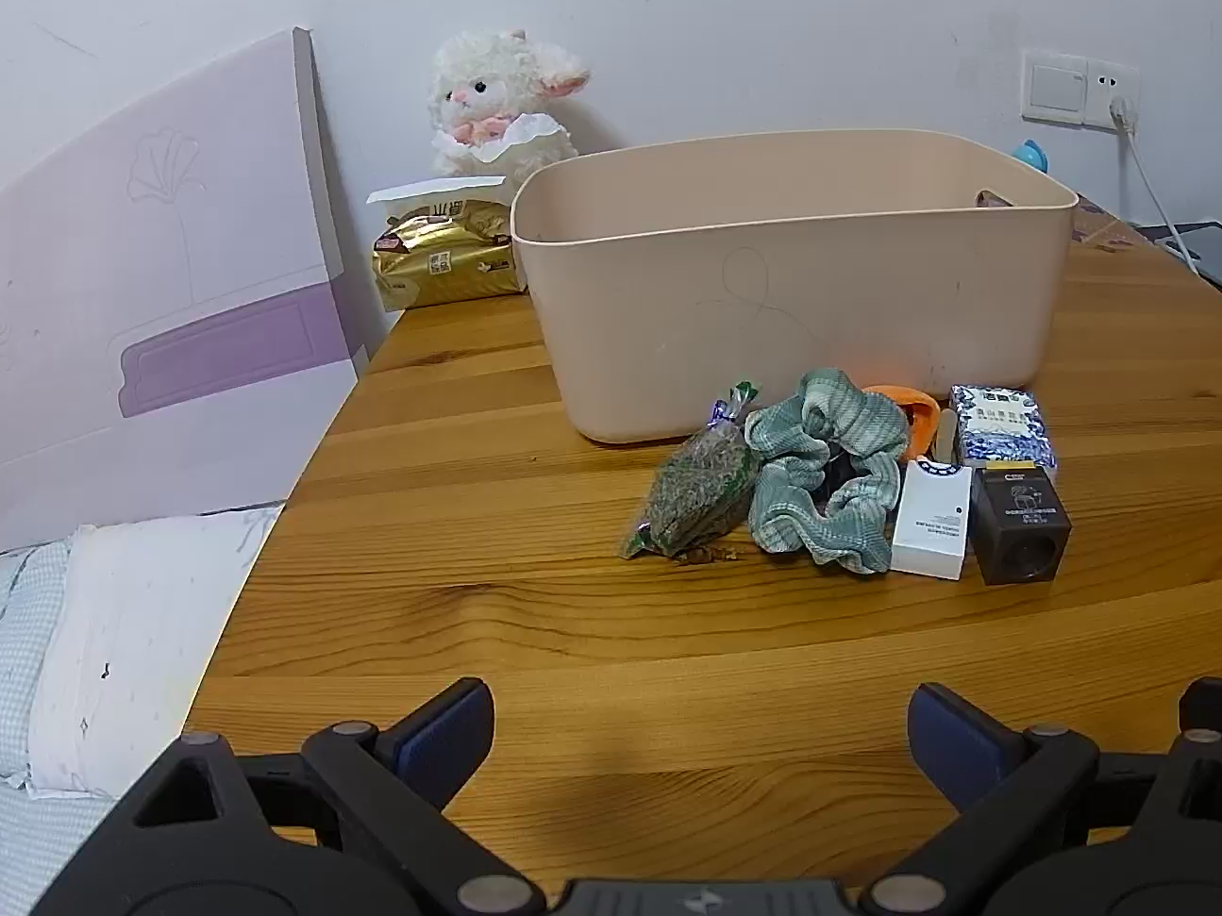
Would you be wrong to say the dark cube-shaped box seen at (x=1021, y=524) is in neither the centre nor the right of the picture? Yes
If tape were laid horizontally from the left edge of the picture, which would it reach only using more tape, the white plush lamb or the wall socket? The wall socket
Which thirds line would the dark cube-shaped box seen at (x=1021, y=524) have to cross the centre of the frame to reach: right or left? Left
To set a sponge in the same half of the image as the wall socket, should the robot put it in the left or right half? Right
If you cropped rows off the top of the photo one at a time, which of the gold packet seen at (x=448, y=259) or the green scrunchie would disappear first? The gold packet
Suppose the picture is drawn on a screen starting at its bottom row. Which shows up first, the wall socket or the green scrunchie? The green scrunchie
